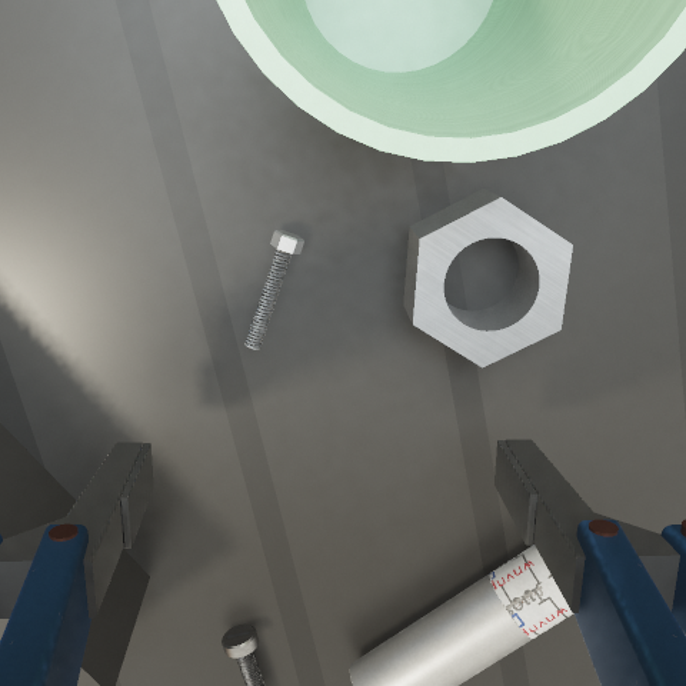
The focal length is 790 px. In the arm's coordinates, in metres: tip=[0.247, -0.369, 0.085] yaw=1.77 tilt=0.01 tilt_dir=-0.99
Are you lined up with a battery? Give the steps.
Battery: pixel (469, 629)
Going straight down, the gripper lands at: (321, 415)
Gap right in the picture ≈ 0.037 m
Gap up in the picture ≈ -0.050 m
Picture right, in the arm's axes = (cos(yaw), sin(yaw)) = (cos(1.77), sin(1.77)) = (-0.198, 0.980)
Picture up, in the arm's axes = (-sin(yaw), cos(yaw)) = (-0.980, -0.198)
Move = gap right * picture right + gap up * picture up = 0.037 * (-0.198, 0.980) + (-0.050) * (-0.980, -0.198) = (0.042, 0.046) m
New position = tip + move = (0.247, -0.369) + (0.042, 0.046) = (0.289, -0.323) m
Length of the move = sqrt(0.042^2 + 0.046^2) = 0.062 m
Lined up (within 0.02 m)? 0.062 >= 0.02, so no
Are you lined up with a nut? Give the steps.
Nut: pixel (525, 299)
Going straight down, the gripper lands at: (321, 415)
Gap right in the picture ≈ 0.045 m
Gap up in the picture ≈ 0.032 m
Picture right, in the arm's axes = (cos(yaw), sin(yaw)) = (cos(1.77), sin(1.77)) = (-0.198, 0.980)
Picture up, in the arm's axes = (-sin(yaw), cos(yaw)) = (-0.980, -0.198)
Move = gap right * picture right + gap up * picture up = 0.045 * (-0.198, 0.980) + 0.032 * (-0.980, -0.198) = (-0.040, 0.038) m
New position = tip + move = (0.247, -0.369) + (-0.040, 0.038) = (0.207, -0.331) m
Length of the move = sqrt((-0.040)^2 + 0.038^2) = 0.055 m
Lined up (within 0.02 m)? 0.055 >= 0.02, so no
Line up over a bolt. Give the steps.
Bolt: pixel (273, 285)
Going straight down, the gripper lands at: (321, 415)
Gap right in the picture ≈ -0.011 m
Gap up in the picture ≈ 0.034 m
Picture right, in the arm's axes = (cos(yaw), sin(yaw)) = (cos(1.77), sin(1.77)) = (-0.198, 0.980)
Picture up, in the arm's axes = (-sin(yaw), cos(yaw)) = (-0.980, -0.198)
Move = gap right * picture right + gap up * picture up = -0.011 * (-0.198, 0.980) + 0.034 * (-0.980, -0.198) = (-0.031, -0.018) m
New position = tip + move = (0.247, -0.369) + (-0.031, -0.018) = (0.216, -0.387) m
Length of the move = sqrt((-0.031)^2 + (-0.018)^2) = 0.036 m
Lined up before the move (within 0.02 m)? 0.036 >= 0.02, so no
